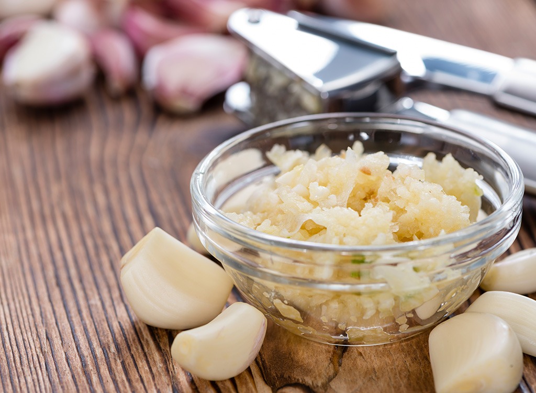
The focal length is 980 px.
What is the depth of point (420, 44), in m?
0.350
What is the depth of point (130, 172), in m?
0.358
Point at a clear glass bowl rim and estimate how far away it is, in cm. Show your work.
Location: (407, 246)
Edges: (190, 190), (522, 193)
Size in the image = √((522 − 190)² + (193 − 190)²) = 332 px
Real size ≈ 8.3 cm
Distance from the camera = focal length × real size ÷ size in the image = 980 × 8.3 ÷ 332 = 24.5 cm
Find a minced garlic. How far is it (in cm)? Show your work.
Location: (360, 197)
Edges: (227, 213), (478, 197)
Size in the image = √((478 − 227)² + (213 − 197)²) = 252 px
Real size ≈ 6.4 cm
Distance from the camera = focal length × real size ÷ size in the image = 980 × 6.4 ÷ 252 = 24.9 cm
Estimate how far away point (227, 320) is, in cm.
24.0
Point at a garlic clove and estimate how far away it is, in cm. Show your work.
Location: (172, 283)
Edges: (123, 257), (222, 308)
Size in the image = √((222 − 123)² + (308 − 257)²) = 111 px
Real size ≈ 2.9 cm
Distance from the camera = focal length × real size ÷ size in the image = 980 × 2.9 ÷ 111 = 25.6 cm
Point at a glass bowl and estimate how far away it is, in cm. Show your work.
Location: (354, 271)
Edges: (196, 228), (515, 237)
Size in the image = √((515 − 196)² + (237 − 228)²) = 319 px
Real size ≈ 7.9 cm
Distance from the camera = focal length × real size ÷ size in the image = 980 × 7.9 ÷ 319 = 24.3 cm
